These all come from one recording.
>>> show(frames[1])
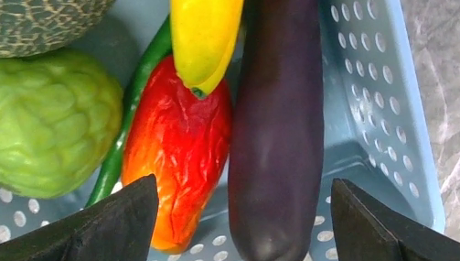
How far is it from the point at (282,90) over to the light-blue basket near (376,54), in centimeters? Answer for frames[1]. Close to 4.6 cm.
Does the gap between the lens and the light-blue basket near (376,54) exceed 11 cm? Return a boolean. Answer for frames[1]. true
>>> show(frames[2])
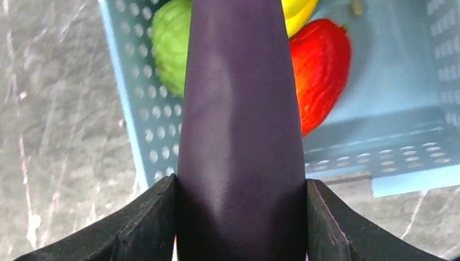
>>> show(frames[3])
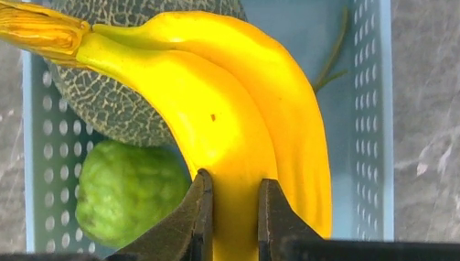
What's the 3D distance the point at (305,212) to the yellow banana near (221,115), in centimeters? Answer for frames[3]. The distance is about 5.4 cm.
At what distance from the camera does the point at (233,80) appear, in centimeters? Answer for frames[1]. 24.0 cm from the camera.
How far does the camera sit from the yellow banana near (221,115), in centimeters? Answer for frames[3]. It's 14.2 cm away.
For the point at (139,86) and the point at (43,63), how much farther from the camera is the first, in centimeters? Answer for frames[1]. That's about 3.6 cm.
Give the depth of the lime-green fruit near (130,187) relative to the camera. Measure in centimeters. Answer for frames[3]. I'd estimate 24.5 cm.
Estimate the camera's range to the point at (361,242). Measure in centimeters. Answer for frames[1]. Around 10.3 cm.
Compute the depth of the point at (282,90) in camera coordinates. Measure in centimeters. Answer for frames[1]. It's about 18.8 cm away.
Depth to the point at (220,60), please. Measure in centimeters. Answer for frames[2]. Its depth is about 13.0 cm.
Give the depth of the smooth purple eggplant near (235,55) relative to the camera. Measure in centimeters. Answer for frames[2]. Approximately 12.9 cm.
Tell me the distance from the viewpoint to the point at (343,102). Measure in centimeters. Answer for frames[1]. Close to 24.8 cm.
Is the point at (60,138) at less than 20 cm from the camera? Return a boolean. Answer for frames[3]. false
